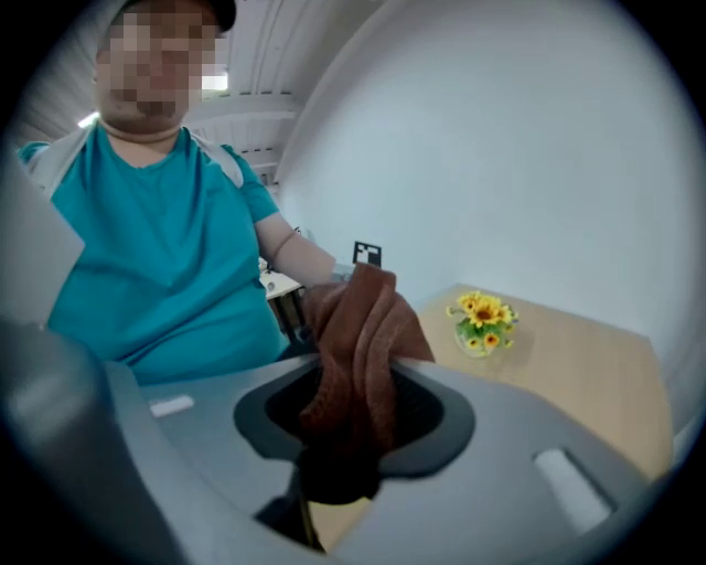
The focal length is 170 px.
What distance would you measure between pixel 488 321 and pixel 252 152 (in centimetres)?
408.3

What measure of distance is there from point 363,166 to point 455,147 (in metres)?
0.717

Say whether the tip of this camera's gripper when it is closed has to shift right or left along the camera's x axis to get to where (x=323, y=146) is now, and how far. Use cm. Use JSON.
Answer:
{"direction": "left", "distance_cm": 29.5}

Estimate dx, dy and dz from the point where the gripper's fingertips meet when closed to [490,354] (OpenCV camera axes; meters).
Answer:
(0.410, 0.174, 0.276)

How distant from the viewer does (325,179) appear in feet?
5.339

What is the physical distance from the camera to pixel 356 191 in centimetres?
130.9

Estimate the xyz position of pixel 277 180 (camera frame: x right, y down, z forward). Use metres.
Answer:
(-1.755, -2.258, 3.370)

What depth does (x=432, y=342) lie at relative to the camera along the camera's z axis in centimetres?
49.9

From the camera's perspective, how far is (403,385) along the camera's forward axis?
0.076 metres

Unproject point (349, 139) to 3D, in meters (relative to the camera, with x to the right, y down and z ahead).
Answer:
(-0.032, -1.137, 1.146)

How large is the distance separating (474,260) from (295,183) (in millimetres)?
2704

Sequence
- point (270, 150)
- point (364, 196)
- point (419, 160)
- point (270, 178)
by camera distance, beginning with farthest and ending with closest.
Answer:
point (270, 178) > point (270, 150) > point (364, 196) > point (419, 160)

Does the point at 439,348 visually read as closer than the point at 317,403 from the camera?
No

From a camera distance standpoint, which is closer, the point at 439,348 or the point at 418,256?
the point at 439,348

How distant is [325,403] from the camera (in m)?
0.072

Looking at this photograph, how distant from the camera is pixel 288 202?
2.969 meters

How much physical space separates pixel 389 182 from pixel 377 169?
0.496ft

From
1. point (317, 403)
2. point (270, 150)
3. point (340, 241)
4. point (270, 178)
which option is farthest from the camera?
point (270, 178)

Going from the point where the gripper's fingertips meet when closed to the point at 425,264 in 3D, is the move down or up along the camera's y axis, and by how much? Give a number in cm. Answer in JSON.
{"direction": "up", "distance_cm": 13.7}

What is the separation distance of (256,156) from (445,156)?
3546 mm

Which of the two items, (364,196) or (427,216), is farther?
(364,196)

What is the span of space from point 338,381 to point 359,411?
0.023 m

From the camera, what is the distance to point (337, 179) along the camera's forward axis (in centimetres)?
147.0

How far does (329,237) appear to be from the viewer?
1983mm

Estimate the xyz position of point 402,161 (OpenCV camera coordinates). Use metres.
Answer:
(0.295, -0.697, 0.866)

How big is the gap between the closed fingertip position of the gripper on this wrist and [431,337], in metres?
0.527

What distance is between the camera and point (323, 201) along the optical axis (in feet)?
5.946
